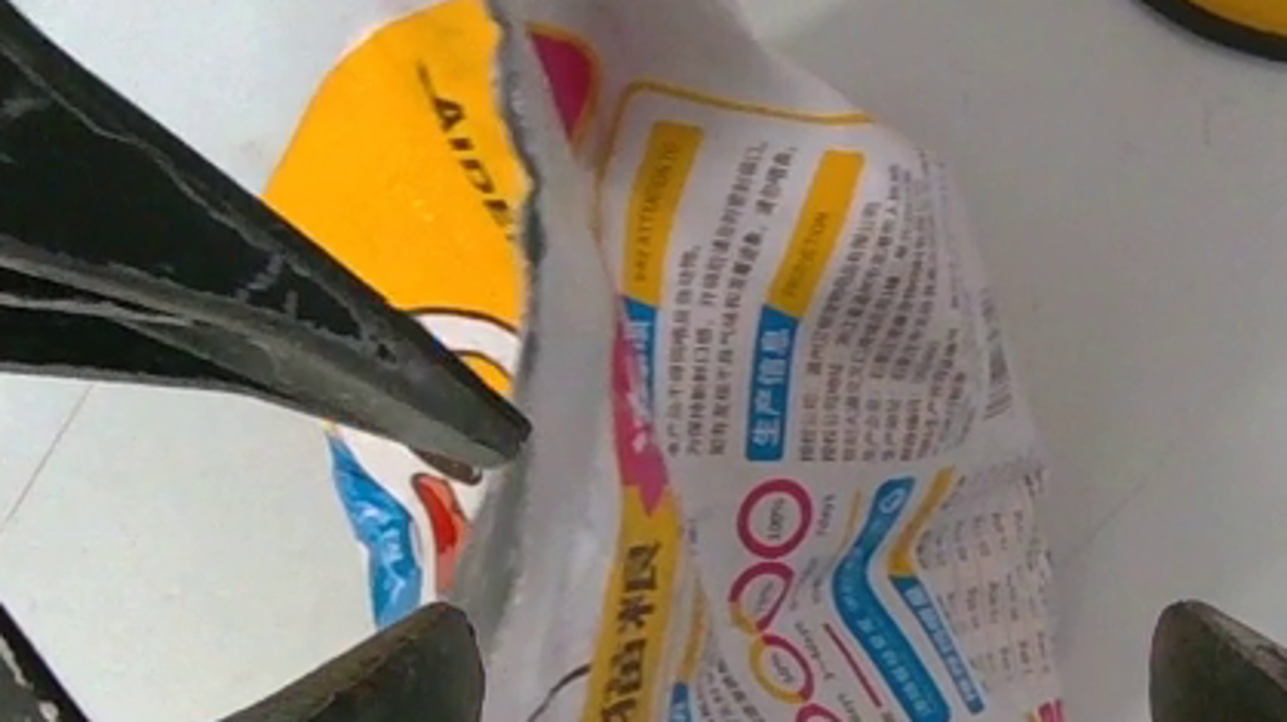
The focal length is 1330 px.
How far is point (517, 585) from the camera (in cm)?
18.1
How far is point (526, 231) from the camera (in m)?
0.174
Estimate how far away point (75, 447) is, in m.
0.451
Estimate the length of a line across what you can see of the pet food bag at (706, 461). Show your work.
Actual span ≈ 17.2 cm
Edge pixels: (351, 516), (1025, 413)
Span in the image = √((1025 − 351)² + (516 − 413)²) = 682 px
